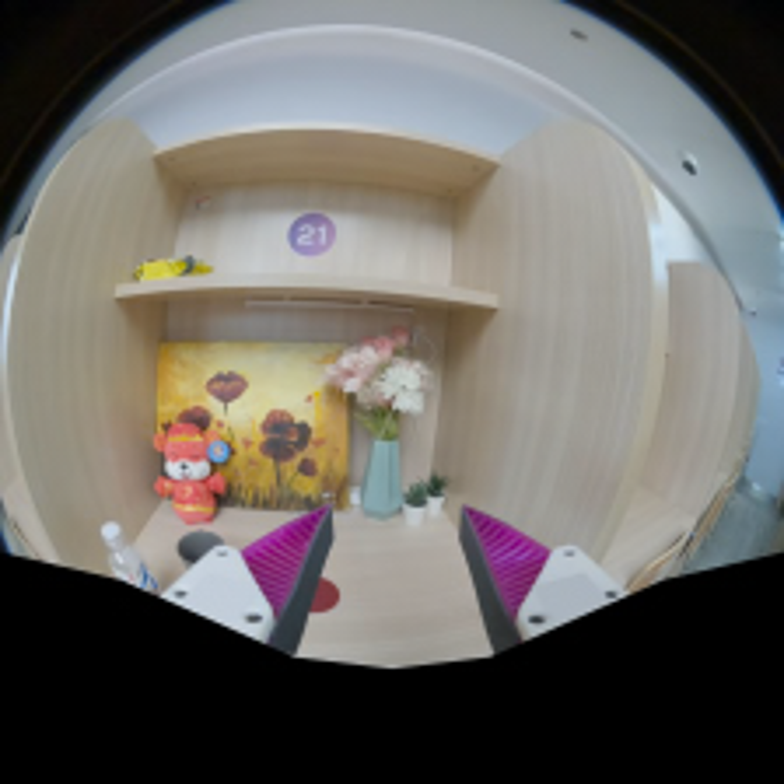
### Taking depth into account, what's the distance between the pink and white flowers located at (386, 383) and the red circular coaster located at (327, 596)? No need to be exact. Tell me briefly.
My estimate is 16 inches.

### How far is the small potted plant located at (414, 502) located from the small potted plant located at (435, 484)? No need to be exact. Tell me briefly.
Around 3 inches, point to point.

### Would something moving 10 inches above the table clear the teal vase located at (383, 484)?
Yep

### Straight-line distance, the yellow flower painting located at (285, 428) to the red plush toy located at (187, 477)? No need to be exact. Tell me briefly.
That's roughly 10 inches.

